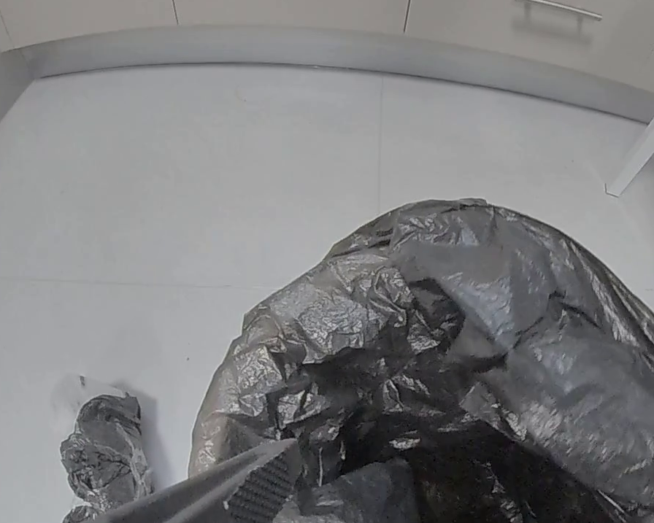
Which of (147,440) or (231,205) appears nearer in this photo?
(147,440)

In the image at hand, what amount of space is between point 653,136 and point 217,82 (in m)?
0.747

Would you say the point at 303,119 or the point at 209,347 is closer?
the point at 209,347

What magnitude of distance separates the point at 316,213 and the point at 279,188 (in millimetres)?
69

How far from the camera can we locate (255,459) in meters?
0.091

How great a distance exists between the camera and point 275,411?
150 mm

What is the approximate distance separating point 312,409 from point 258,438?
25 mm

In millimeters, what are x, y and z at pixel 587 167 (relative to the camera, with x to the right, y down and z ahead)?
(450, -177, 551)

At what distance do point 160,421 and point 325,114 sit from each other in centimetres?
49.5

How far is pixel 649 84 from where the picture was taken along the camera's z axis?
1.662 feet

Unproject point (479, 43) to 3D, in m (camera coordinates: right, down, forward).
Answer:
(0.230, -0.373, 0.545)

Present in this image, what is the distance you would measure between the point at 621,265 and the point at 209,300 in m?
0.566

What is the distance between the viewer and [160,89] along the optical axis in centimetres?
67.8

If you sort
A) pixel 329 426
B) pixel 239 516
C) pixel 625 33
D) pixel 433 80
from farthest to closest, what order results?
pixel 433 80 > pixel 625 33 > pixel 329 426 > pixel 239 516

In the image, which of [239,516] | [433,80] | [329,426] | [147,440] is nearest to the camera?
[239,516]

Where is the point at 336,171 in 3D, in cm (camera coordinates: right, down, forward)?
(1.1, -12.9, 55.1)

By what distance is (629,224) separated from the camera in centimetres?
48.0

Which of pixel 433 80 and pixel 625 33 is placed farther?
pixel 433 80

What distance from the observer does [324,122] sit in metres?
0.609

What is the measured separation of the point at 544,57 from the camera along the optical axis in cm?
53.4

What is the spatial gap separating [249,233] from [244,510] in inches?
17.14

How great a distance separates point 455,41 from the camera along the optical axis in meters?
0.551

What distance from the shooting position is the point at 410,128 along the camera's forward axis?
59.9 cm
